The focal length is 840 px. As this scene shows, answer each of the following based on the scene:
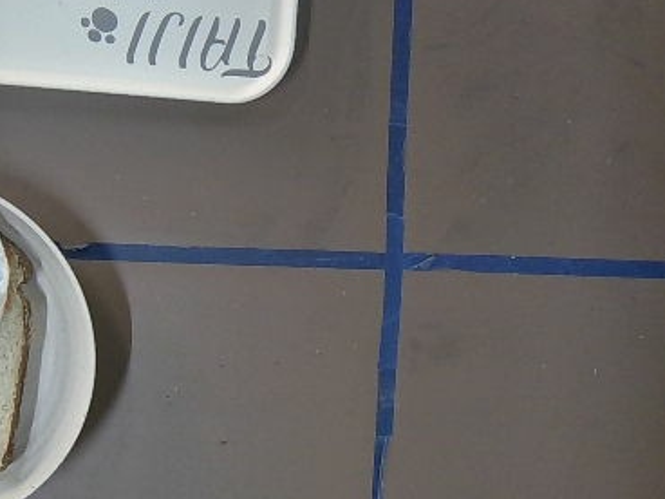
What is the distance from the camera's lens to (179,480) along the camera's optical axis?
0.487m

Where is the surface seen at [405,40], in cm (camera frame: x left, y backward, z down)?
(-4.0, -47.0, -11.5)

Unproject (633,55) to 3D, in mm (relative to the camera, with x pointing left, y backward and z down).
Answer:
(-165, -474, -107)

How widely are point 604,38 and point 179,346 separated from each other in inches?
11.54

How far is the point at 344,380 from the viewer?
0.484 meters

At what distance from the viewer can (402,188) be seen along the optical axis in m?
0.476

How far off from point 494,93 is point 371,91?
0.068 meters

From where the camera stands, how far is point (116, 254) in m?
0.476

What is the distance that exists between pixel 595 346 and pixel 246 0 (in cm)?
27.6

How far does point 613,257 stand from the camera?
1.583ft

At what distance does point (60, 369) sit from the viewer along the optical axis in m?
0.472

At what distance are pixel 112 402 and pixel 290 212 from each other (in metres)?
0.152

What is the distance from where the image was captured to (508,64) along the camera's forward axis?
1.550ft

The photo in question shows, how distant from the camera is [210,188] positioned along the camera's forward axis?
1.554ft

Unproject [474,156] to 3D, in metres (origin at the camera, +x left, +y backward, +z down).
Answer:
(-0.079, -0.476, -0.052)

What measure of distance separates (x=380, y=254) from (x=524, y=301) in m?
0.086

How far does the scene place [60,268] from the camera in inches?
17.74

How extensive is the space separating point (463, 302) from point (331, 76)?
148 mm
